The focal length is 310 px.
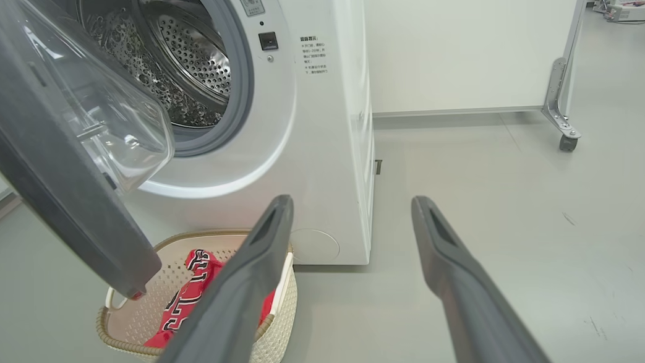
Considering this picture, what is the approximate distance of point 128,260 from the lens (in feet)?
0.74

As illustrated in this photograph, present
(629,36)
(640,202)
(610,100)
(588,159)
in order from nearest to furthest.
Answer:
(640,202) → (588,159) → (610,100) → (629,36)

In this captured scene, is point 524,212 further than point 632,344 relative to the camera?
Yes

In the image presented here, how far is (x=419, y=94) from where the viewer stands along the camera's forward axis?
952 mm

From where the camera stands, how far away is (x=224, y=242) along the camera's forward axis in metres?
0.55

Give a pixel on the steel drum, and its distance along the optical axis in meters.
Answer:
(186, 59), 0.735 meters

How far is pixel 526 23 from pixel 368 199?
676 mm

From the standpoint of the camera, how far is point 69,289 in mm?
706

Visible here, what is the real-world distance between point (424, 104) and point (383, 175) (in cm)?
30.2

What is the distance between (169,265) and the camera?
557mm

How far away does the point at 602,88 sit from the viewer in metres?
1.07

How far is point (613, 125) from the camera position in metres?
0.87

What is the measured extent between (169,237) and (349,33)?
45.5 centimetres

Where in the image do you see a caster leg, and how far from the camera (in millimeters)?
[563, 121], 839 millimeters

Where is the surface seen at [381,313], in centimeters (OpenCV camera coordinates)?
(10.4, 23.5, 51.5)

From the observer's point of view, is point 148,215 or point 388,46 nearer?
point 148,215

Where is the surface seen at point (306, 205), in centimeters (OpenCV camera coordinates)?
(-2.8, 4.1, 50.6)

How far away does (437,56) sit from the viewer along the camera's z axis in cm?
87.9

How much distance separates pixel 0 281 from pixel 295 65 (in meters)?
0.98
